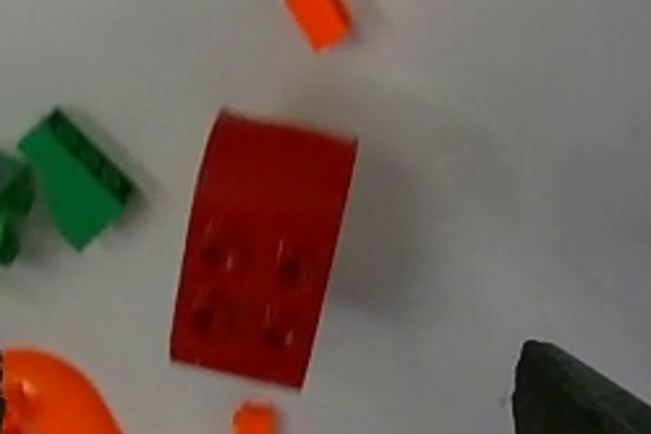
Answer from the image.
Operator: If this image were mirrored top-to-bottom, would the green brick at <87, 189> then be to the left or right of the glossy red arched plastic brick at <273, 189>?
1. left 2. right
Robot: 1. left
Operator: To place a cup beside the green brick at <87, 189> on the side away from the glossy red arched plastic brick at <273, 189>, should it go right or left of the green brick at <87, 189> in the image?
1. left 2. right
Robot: 1. left
